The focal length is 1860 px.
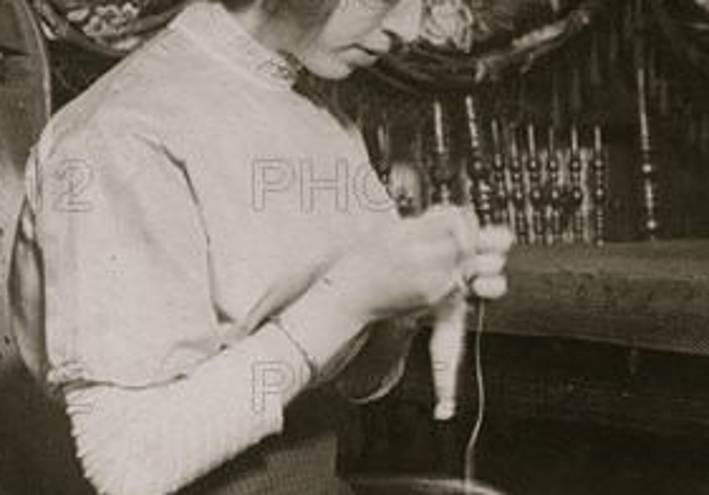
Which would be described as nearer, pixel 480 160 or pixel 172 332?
pixel 172 332

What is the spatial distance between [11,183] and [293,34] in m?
0.42

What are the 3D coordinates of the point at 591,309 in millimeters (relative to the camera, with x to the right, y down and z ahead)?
(358, 93, 2786)

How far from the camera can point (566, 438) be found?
368 centimetres

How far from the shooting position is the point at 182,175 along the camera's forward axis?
65.1 inches

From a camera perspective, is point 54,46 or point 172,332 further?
point 54,46

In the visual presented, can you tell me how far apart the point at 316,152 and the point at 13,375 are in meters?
0.40

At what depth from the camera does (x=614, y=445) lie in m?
3.68

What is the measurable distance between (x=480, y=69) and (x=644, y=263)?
3.24ft

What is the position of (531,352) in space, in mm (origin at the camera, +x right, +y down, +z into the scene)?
(281, 167, 2948)

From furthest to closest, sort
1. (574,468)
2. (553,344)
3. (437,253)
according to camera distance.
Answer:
(574,468) > (553,344) > (437,253)

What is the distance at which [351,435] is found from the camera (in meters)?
3.86

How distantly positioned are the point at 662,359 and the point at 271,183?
119 centimetres

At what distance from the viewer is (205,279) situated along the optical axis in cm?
164

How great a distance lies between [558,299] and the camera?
283 centimetres

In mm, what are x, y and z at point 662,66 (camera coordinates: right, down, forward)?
(754, -443, 4521)

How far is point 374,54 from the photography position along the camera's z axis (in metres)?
1.81

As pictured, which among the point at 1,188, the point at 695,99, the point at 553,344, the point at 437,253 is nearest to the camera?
the point at 437,253

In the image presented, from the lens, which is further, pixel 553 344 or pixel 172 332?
pixel 553 344

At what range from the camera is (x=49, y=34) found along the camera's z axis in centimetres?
319

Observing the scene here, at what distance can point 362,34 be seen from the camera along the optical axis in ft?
5.79

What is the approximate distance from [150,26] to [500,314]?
0.88 metres

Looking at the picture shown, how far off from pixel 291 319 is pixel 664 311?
1.21 m
